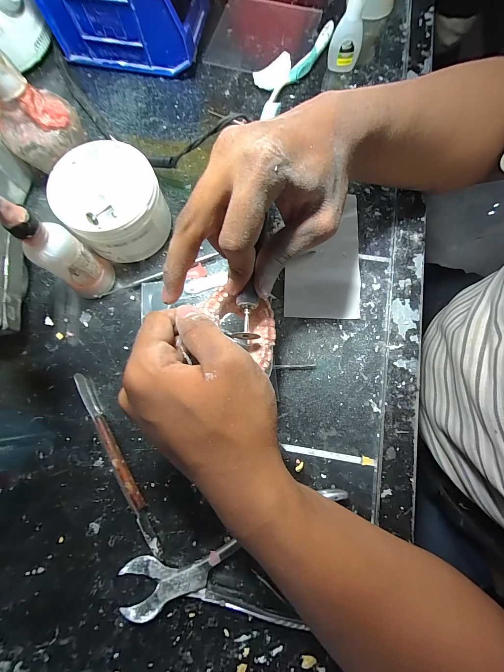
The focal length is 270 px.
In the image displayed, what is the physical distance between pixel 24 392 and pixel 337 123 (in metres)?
0.343

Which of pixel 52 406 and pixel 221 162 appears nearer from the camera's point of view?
pixel 221 162

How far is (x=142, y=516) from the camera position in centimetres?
23.7

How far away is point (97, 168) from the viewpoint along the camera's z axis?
26.3 cm

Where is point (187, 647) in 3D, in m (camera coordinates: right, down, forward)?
(-0.051, 0.245, 0.216)

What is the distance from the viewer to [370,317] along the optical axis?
0.275m

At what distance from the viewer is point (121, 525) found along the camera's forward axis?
23.6 cm

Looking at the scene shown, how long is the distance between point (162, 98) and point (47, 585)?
20.22 inches

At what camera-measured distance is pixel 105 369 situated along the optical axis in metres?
0.268

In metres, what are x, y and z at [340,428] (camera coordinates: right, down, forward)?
(0.082, 0.085, 0.251)

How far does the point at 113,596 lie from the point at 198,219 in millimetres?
300

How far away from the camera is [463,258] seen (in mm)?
1135

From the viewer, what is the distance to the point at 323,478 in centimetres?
24.2

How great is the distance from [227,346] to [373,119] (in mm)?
186

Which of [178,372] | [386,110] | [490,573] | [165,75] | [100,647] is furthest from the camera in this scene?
[490,573]

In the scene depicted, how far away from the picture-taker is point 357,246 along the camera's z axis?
28.7 centimetres

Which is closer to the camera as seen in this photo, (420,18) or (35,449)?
(35,449)

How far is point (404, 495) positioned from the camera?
0.239m

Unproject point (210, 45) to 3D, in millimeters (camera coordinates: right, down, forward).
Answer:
(-53, -373, 353)

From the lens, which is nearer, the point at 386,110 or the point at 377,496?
the point at 386,110

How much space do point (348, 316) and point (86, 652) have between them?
1.171 feet

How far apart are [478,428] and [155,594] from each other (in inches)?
12.49

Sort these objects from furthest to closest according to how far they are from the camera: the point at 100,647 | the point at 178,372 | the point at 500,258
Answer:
the point at 500,258, the point at 100,647, the point at 178,372
